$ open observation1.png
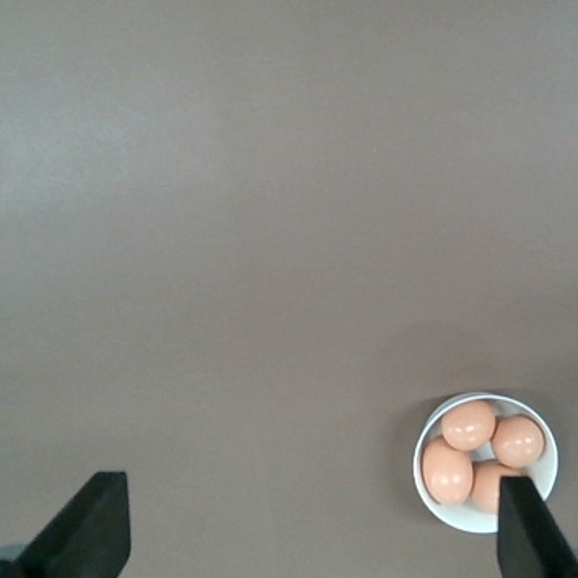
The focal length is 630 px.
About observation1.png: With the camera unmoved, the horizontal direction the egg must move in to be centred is left.
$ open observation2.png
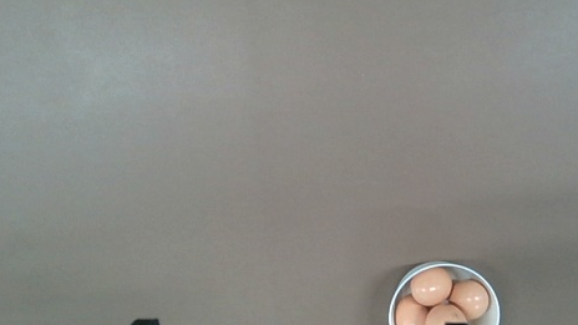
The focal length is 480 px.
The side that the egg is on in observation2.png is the right.
